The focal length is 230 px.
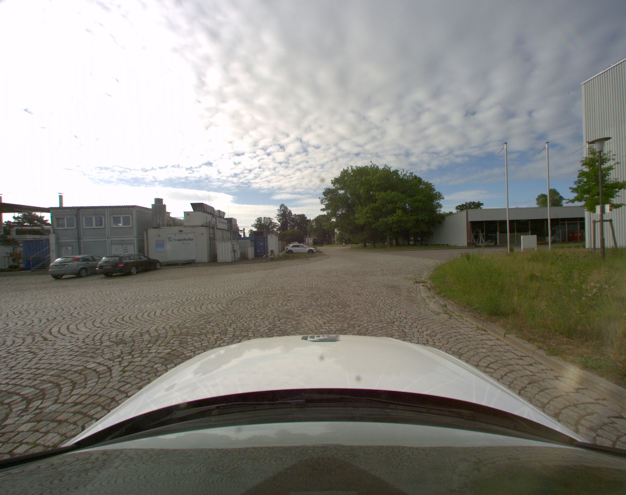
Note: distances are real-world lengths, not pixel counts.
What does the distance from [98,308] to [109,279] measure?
1099 centimetres

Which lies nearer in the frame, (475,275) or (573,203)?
(475,275)

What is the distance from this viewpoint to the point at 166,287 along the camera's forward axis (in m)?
9.11

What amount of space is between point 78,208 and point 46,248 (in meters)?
7.44

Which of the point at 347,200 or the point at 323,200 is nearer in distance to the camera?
the point at 347,200

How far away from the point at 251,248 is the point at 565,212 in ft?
153

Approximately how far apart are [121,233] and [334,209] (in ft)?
105

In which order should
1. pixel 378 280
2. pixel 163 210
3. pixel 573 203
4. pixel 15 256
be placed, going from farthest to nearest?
pixel 15 256, pixel 163 210, pixel 573 203, pixel 378 280

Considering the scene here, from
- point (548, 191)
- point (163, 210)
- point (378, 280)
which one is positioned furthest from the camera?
point (163, 210)

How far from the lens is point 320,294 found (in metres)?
7.22

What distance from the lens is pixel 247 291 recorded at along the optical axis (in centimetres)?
797

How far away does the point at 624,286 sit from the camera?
6.04m

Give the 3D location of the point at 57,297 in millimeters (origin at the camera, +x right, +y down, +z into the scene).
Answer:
(-8915, 1734, 8034)

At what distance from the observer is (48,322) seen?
496cm

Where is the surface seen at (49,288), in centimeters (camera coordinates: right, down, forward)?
(-1348, 209, 1180)

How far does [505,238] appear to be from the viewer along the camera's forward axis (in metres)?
35.6

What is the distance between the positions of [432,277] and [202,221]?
2150cm

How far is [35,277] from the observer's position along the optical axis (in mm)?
17196

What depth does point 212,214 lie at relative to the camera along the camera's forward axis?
88.1ft

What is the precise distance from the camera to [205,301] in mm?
6557

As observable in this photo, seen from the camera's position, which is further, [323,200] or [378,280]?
[323,200]

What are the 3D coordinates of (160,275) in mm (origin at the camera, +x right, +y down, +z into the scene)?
(-10286, 1907, 15378)

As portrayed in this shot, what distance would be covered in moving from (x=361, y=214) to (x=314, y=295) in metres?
32.4
